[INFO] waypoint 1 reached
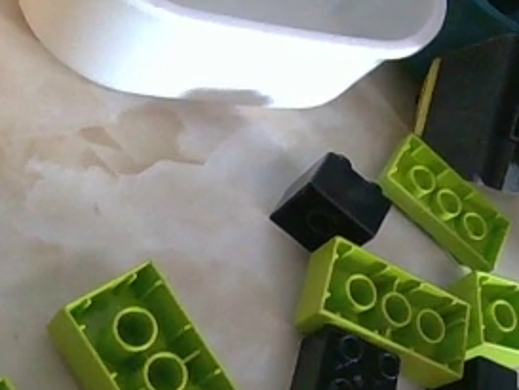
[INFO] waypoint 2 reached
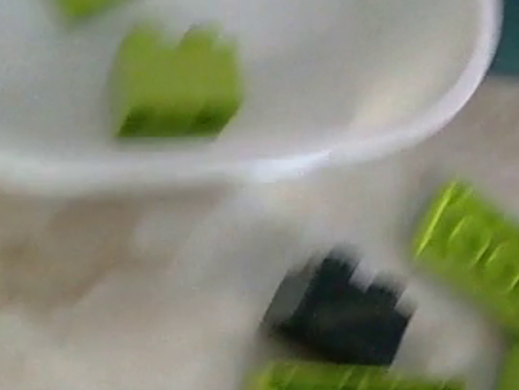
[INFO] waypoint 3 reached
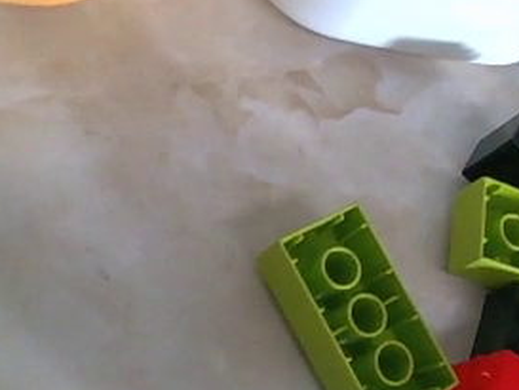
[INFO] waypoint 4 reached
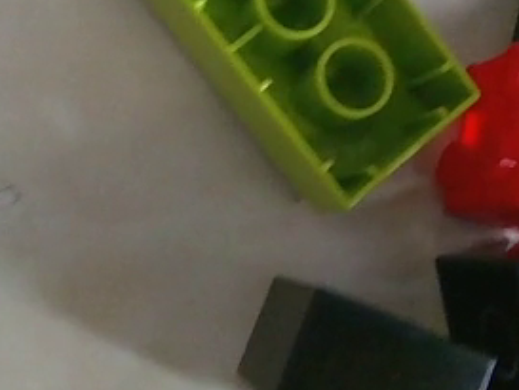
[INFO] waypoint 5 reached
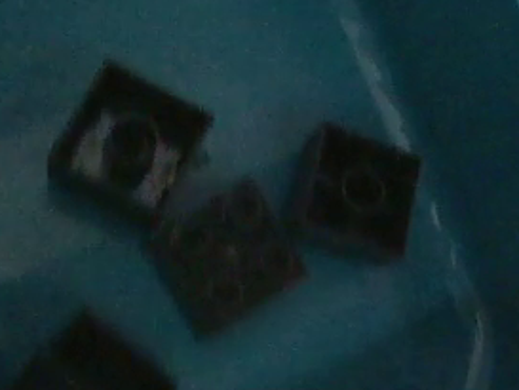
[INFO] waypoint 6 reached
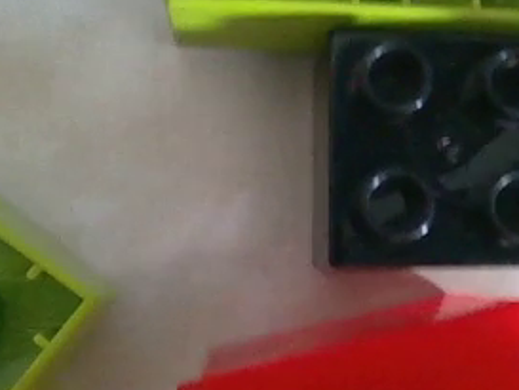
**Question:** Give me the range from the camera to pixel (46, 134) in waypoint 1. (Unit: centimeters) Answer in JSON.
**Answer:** {"answer_cm": 26.2}

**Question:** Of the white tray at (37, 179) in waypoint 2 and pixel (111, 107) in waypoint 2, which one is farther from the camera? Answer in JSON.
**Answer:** {"answer": "pixel (111, 107) in waypoint 2"}

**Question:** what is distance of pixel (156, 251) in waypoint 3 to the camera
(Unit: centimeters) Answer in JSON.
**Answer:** {"answer_cm": 22.8}

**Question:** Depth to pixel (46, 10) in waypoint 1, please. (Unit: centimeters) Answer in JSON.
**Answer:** {"answer_cm": 25.3}

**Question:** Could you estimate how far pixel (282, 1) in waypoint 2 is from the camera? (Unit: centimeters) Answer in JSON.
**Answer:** {"answer_cm": 25.3}

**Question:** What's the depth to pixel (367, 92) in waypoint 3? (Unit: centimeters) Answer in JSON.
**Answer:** {"answer_cm": 27.8}

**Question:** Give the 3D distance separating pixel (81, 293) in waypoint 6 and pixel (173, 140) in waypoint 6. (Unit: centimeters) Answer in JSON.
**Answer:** {"answer_cm": 2.7}

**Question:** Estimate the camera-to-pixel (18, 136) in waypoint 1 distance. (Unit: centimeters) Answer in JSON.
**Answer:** {"answer_cm": 25.7}

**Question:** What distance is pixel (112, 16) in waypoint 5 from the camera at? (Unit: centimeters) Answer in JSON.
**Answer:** {"answer_cm": 22.7}

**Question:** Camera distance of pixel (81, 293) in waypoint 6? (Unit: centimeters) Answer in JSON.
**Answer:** {"answer_cm": 10.2}

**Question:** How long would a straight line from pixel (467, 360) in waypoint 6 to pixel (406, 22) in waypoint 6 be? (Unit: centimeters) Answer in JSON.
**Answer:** {"answer_cm": 4.4}

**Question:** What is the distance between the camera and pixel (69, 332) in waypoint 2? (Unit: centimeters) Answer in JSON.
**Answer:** {"answer_cm": 21.0}

